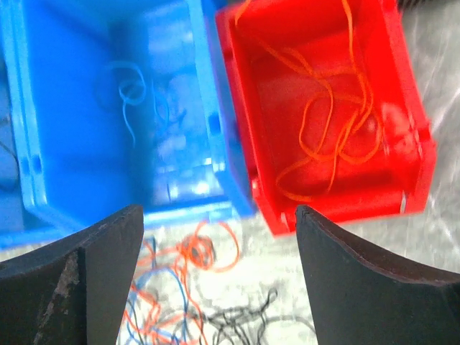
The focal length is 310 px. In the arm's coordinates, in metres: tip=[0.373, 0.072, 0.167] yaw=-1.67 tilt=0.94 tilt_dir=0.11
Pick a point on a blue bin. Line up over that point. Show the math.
Blue bin: pixel (114, 61)
Spot straight below the gripper: (252, 201)
Error right in the picture: about -0.167 m
Error up in the picture: about 0.146 m
Picture right, in the arm's axes = (cos(yaw), sin(yaw)) = (cos(-1.67), sin(-1.67)) = (-0.099, -0.995)
Picture up, in the arm's axes = (-sin(yaw), cos(yaw)) = (0.995, -0.099)
Move = error right * picture right + error up * picture up = -0.167 * (-0.099, -0.995) + 0.146 * (0.995, -0.099) = (0.162, 0.152) m
New position = tip + move = (0.373, 0.072) + (0.162, 0.152) = (0.535, 0.224) m
Length of the move = sqrt(0.162^2 + 0.152^2) = 0.222 m
Lined up to begin with (within 0.02 m)? 0.222 >= 0.02, so no
